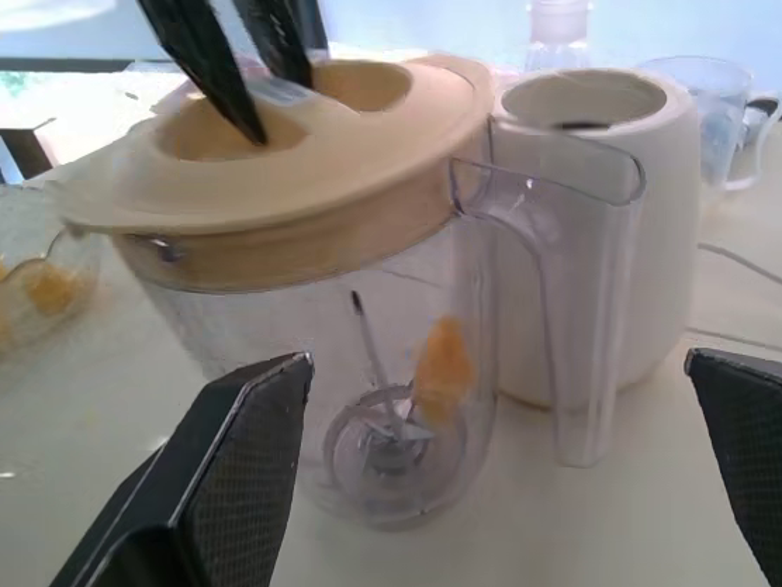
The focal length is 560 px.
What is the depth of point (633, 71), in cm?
27.3
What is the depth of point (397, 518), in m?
0.258
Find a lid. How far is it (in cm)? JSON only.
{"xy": [386, 116], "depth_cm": 15.5}
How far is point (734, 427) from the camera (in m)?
0.086
